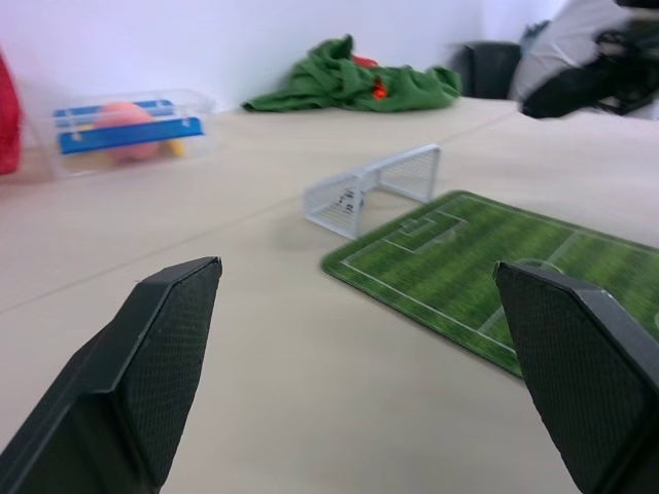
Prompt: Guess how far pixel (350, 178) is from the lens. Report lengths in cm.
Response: 30.4 centimetres

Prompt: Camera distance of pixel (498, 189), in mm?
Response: 415 millimetres

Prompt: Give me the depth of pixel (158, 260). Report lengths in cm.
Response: 29.8 centimetres

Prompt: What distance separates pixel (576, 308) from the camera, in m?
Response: 0.071 metres

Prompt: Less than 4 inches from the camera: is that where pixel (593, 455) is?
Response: yes

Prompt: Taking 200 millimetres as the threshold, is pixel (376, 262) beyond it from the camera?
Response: yes

